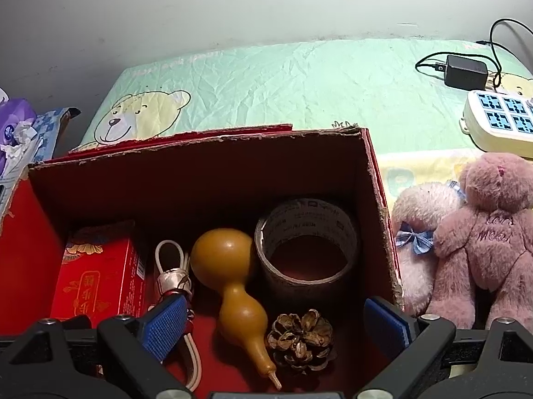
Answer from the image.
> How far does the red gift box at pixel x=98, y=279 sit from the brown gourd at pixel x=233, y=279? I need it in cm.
Best guess: 12.4 centimetres.
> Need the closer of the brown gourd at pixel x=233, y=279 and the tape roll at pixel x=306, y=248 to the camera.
Looks like the brown gourd.
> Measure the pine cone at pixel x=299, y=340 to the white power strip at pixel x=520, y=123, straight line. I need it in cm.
Just about 37.8 centimetres.
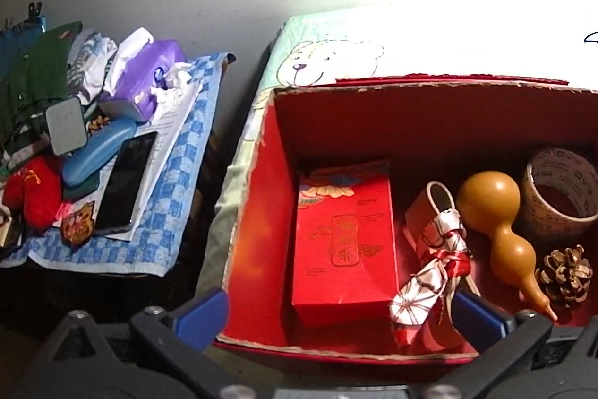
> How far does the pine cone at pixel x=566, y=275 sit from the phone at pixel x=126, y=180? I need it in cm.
Best guess: 52.1 centimetres.
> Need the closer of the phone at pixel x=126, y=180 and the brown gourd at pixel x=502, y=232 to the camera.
Looks like the brown gourd.
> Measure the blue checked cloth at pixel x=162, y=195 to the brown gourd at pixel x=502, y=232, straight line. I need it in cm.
Just about 39.0 centimetres.
